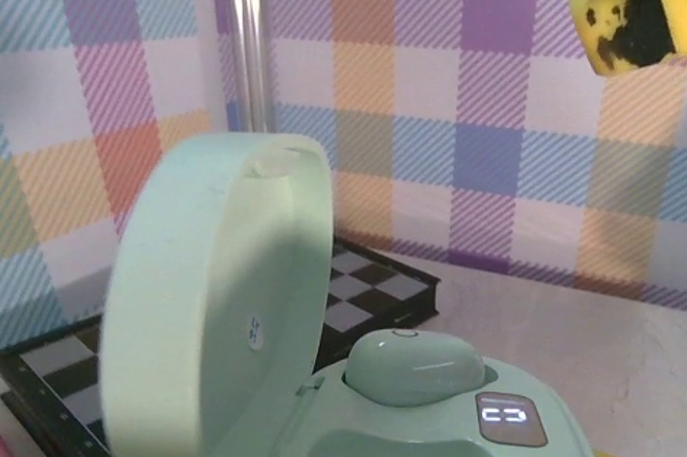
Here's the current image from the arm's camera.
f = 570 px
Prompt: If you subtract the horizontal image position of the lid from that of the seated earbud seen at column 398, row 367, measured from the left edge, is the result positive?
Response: yes

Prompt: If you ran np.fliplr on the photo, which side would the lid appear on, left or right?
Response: right

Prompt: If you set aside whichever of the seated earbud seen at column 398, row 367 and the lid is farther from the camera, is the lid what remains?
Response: yes

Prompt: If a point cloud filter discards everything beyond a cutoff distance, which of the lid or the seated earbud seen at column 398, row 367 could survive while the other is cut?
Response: the lid

